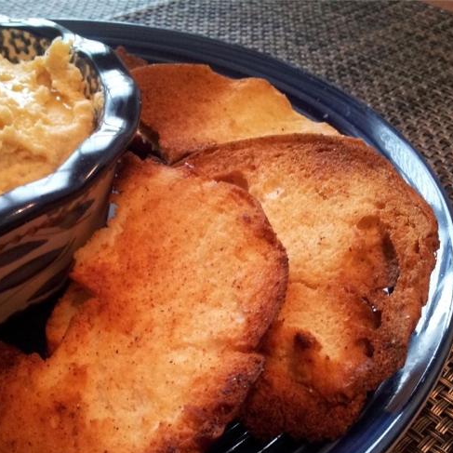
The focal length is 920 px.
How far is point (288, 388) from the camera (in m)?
0.23
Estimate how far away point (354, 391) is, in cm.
22.4
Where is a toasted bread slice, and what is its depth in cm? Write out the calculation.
Position in the image: (333, 274)
Opposite edges: (327, 138), (336, 436)
Size in the image = √((336 − 327)² + (436 − 138)²) = 298 px
True size ≈ 8.0 cm
Distance = focal length × true size / size in the image = 920 × 8.0 / 298 = 24.7 cm
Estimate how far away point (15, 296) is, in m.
0.23
